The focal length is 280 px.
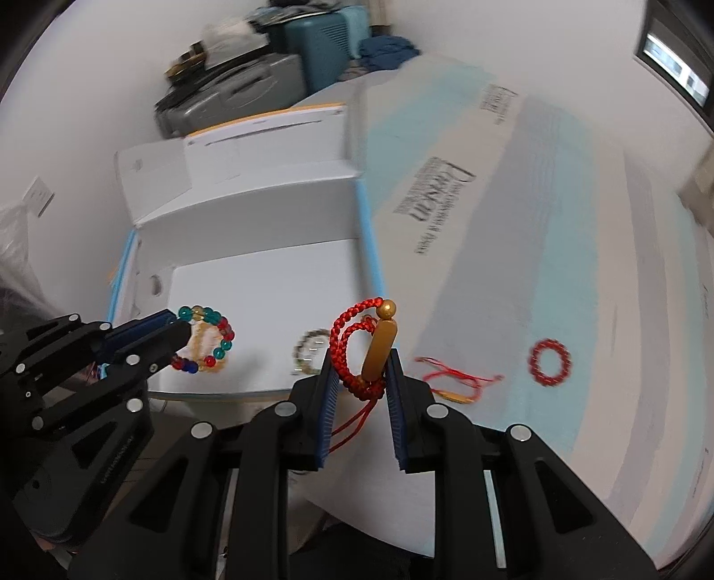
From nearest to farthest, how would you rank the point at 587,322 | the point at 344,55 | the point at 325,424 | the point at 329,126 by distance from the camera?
the point at 325,424 → the point at 587,322 → the point at 329,126 → the point at 344,55

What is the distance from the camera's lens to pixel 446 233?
0.424m

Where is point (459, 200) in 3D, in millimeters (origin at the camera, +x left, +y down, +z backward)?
(-177, -166, -464)

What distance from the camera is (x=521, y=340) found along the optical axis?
33.8 centimetres

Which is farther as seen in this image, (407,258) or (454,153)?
(454,153)

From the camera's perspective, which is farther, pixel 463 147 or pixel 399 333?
pixel 463 147

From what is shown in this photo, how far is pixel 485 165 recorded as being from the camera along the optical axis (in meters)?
0.522

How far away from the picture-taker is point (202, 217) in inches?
12.45

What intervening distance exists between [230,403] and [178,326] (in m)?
0.227

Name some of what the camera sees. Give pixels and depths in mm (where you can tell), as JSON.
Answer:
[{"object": "multicoloured glass-bead bracelet", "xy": [209, 335]}, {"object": "open white cardboard box", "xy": [267, 285], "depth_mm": 374}]

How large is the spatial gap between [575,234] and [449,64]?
2.695 feet

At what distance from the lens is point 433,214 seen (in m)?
0.443

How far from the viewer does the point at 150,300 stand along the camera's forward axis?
1.041 ft

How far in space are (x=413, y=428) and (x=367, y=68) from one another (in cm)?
112.0

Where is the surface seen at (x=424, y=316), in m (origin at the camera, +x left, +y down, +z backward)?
(-0.080, 0.034, -0.355)

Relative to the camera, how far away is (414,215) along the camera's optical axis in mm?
441

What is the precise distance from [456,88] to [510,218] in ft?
1.946

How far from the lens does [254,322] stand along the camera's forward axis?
1.146ft
